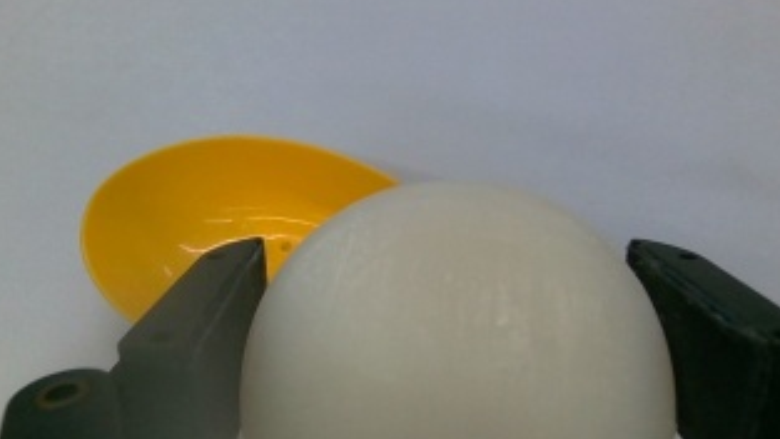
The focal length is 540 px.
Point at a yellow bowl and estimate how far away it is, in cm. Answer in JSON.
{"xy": [218, 190], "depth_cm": 18.7}
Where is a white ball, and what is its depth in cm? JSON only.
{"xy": [459, 382], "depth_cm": 6.4}
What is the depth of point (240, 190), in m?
0.188
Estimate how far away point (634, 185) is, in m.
0.222
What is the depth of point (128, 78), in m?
0.282
